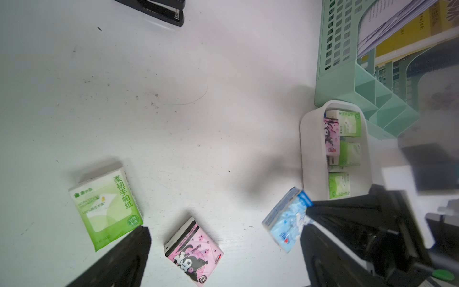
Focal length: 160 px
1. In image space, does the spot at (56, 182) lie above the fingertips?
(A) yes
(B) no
(A)
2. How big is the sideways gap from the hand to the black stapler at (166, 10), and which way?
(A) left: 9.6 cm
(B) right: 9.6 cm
(A)
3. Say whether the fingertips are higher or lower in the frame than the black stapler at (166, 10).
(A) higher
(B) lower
(B)
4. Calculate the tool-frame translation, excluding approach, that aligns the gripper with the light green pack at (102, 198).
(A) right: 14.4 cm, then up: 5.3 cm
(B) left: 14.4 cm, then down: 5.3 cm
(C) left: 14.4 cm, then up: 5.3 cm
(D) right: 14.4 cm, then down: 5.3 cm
(B)
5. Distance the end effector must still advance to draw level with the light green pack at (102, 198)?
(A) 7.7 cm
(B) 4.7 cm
(A)
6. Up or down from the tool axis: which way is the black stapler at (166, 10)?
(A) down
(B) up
(B)
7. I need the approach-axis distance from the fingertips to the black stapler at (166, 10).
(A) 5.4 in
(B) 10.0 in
(B)
